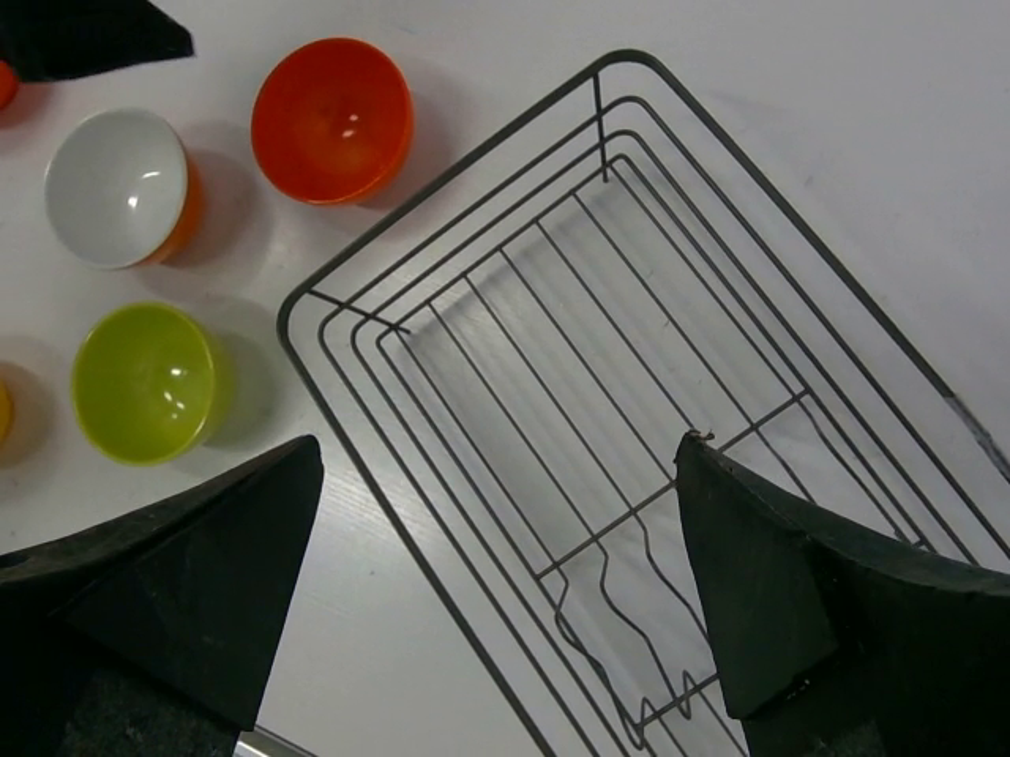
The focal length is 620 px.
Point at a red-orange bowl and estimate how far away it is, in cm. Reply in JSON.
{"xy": [335, 111], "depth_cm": 44.1}
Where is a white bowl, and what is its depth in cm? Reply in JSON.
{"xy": [117, 177], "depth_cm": 47.1}
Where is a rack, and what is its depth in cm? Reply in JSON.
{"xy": [602, 290], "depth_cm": 42.0}
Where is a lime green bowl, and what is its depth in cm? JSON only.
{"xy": [152, 387], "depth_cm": 45.5}
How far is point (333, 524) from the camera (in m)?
0.445
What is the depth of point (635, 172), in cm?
42.0
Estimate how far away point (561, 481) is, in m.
0.415
